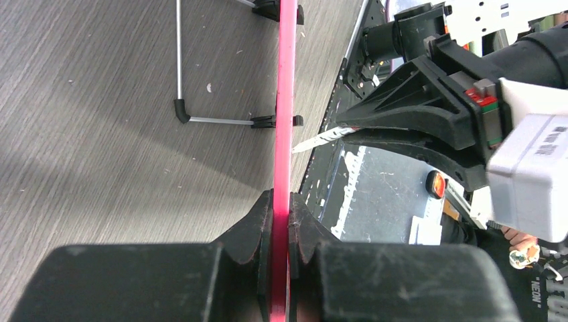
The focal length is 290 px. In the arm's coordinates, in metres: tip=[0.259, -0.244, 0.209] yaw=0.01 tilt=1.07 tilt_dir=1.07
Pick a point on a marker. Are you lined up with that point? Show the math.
Marker: pixel (337, 132)
Spot straight below the gripper: (155, 180)
Gap right in the picture ≈ 0.109 m
Gap up in the picture ≈ 0.045 m
Picture right, in the arm's axes = (cos(yaw), sin(yaw)) = (cos(0.01), sin(0.01)) = (1.000, 0.010)
Picture up, in the arm's axes = (-sin(yaw), cos(yaw)) = (-0.010, 1.000)
Move = gap right × picture right + gap up × picture up = 0.109 × (1.000, 0.010) + 0.045 × (-0.010, 1.000) = (0.109, 0.046) m
Goal = tip + move = (0.259, -0.244) + (0.109, 0.046) = (0.368, -0.198) m
Length of the move = √(0.109² + 0.046²) = 0.118 m
Lined up (within 0.02 m)? 0.118 ≥ 0.02, so no
